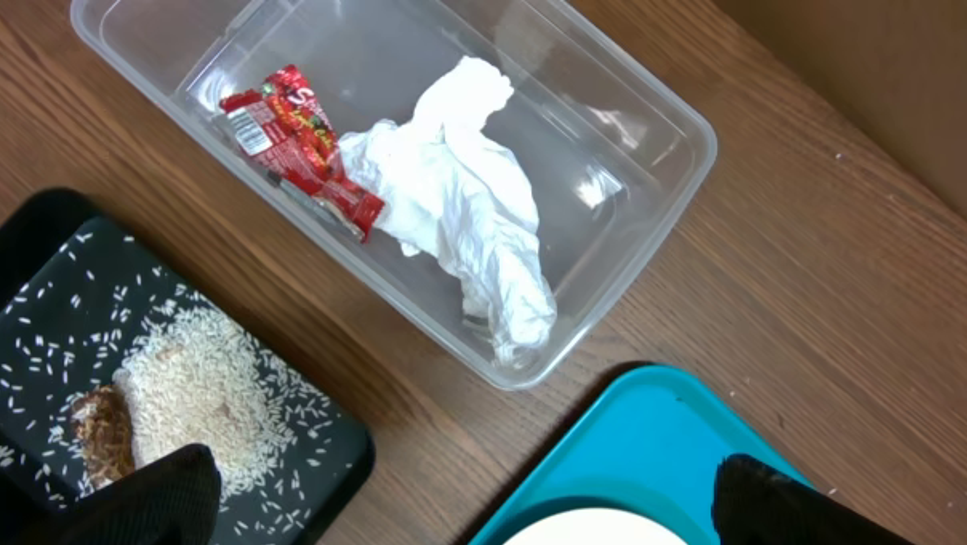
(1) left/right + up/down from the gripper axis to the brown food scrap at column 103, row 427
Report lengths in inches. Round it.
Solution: left by 9, down by 6
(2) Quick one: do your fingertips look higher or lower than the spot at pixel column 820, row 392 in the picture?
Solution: lower
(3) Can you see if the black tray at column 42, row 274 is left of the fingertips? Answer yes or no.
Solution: yes
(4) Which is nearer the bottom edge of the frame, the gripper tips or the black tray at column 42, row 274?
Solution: the gripper tips
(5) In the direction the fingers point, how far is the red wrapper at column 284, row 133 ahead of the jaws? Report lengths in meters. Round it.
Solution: 0.29
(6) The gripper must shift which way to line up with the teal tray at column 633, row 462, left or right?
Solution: right
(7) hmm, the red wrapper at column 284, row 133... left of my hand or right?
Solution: left
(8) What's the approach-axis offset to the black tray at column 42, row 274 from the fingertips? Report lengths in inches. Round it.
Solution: 10
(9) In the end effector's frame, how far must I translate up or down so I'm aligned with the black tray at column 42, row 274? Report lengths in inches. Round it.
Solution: down by 3
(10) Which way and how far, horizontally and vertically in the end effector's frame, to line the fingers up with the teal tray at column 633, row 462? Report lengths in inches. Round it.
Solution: right by 5, down by 8
